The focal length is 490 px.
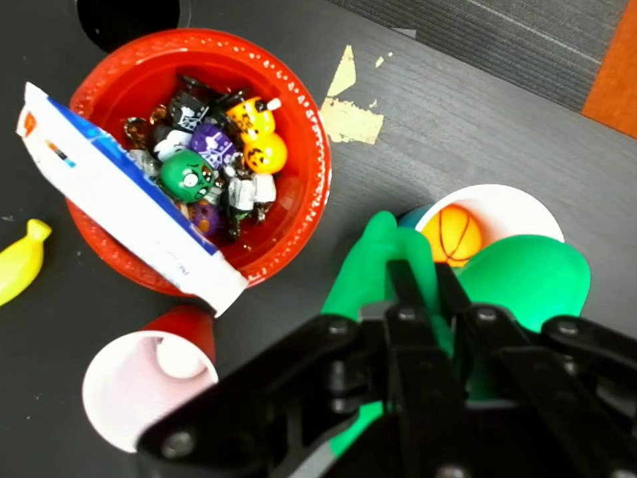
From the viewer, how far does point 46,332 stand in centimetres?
38.3

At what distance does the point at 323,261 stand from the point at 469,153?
0.481 feet

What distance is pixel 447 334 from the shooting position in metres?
0.137

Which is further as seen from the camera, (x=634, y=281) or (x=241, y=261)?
(x=634, y=281)

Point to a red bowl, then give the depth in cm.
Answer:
(317,166), 33.3 cm

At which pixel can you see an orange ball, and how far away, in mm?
(452, 233), 343 mm

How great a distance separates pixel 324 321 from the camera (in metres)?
0.121

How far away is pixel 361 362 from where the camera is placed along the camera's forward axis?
12.0 cm

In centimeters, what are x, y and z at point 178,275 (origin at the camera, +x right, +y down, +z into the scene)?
(-8.7, 2.3, 30.3)

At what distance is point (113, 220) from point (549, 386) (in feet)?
0.896

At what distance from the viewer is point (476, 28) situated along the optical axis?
1129 mm

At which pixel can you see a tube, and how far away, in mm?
(122, 200), 299 mm

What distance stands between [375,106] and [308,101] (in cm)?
7.6

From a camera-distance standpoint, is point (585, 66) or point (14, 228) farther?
point (585, 66)

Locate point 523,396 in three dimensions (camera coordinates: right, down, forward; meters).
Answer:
(0.038, 0.029, 0.091)

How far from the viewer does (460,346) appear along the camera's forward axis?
13.0cm

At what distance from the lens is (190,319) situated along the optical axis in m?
0.344

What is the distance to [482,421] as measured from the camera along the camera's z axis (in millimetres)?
90

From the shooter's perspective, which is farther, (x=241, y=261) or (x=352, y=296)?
(x=241, y=261)

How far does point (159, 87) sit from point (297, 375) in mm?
292
